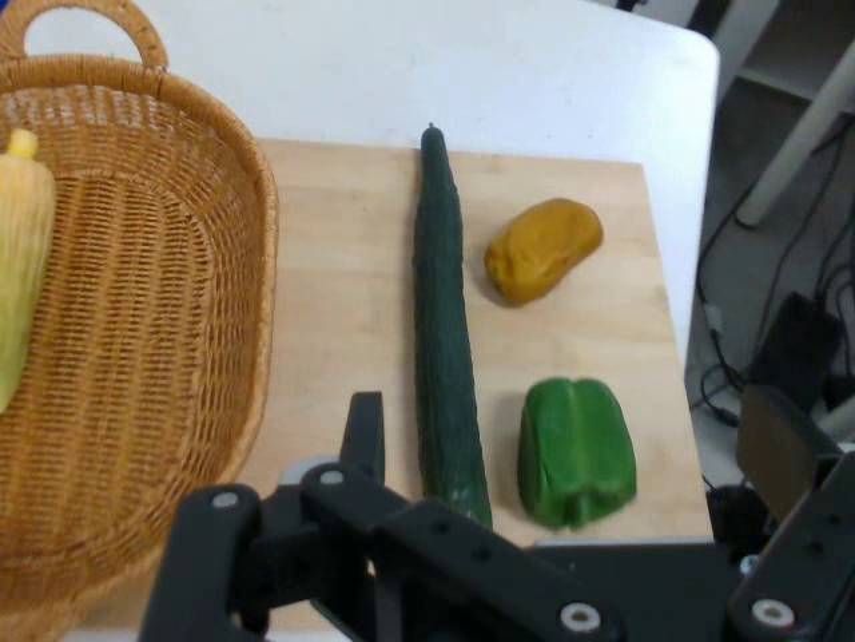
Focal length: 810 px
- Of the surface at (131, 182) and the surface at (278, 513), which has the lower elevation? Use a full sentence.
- Of the surface at (131, 182) and the surface at (278, 513), the surface at (131, 182) is lower.
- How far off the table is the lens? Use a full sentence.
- The lens's height over the table is 49.2 cm.
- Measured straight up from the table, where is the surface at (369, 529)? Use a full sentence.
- Relative to the table, the height of the surface at (369, 529) is 37.2 cm.
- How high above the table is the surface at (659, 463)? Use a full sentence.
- The surface at (659, 463) is 0.0 cm above the table.
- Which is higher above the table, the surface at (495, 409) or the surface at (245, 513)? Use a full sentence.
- The one that's higher is the surface at (245, 513).
